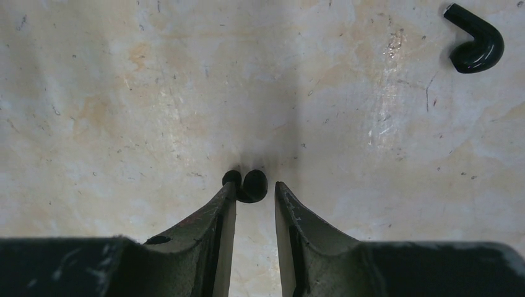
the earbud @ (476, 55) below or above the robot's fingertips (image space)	above
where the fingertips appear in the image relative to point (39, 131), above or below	below
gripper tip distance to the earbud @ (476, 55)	4.7 in
